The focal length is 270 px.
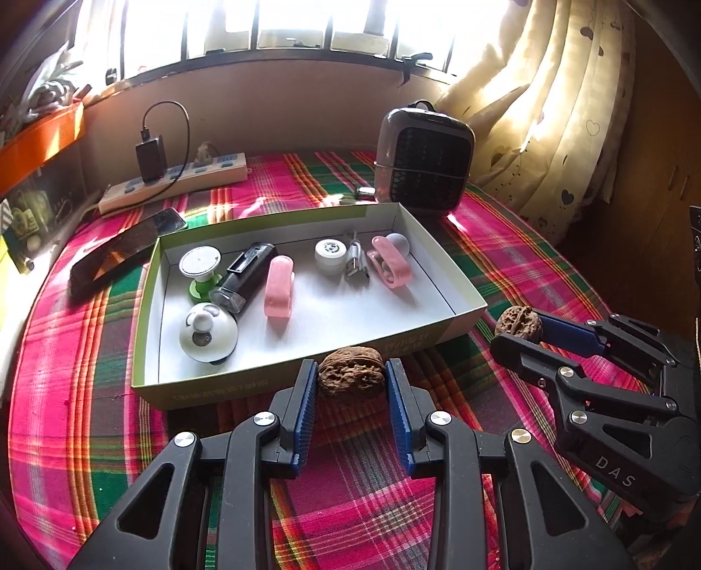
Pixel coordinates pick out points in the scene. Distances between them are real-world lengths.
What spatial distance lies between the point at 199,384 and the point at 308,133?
510 millimetres

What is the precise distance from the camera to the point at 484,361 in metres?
0.191

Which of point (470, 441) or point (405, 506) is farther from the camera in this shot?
point (405, 506)

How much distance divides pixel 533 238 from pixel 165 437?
0.505 metres

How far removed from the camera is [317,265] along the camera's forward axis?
23.6 centimetres

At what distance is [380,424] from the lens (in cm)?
15.2

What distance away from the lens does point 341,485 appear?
124mm

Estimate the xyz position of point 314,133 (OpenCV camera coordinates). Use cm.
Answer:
(-7.4, -33.1, 47.0)

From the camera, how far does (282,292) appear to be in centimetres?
18.3

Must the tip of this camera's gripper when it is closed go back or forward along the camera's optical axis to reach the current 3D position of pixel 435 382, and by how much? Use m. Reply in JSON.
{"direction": "forward", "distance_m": 0.044}

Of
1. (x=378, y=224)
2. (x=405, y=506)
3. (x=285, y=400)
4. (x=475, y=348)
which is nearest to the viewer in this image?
(x=285, y=400)

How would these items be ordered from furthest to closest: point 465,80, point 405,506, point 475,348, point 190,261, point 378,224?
point 465,80 > point 378,224 > point 475,348 > point 190,261 > point 405,506

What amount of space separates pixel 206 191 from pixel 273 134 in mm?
211

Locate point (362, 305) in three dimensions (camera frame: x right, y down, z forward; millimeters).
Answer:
(9, 6, 213)

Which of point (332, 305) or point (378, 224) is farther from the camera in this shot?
point (378, 224)

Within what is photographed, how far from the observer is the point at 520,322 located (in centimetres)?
12.6

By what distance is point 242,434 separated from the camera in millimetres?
69

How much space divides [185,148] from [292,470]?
56.4 centimetres

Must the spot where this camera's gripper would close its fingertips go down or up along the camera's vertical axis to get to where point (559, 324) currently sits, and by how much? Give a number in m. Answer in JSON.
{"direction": "up", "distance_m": 0.019}

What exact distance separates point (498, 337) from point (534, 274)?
231mm

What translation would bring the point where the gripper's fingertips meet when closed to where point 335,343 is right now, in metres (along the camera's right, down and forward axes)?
(-0.011, -0.004, 0.056)

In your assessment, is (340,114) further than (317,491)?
Yes

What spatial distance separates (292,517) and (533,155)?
838mm

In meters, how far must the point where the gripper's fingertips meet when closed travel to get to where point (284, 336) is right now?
0.071

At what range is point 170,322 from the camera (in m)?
0.175

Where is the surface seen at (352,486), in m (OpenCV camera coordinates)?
(0.001, 0.104, 0.124)

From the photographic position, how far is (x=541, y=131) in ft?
1.569
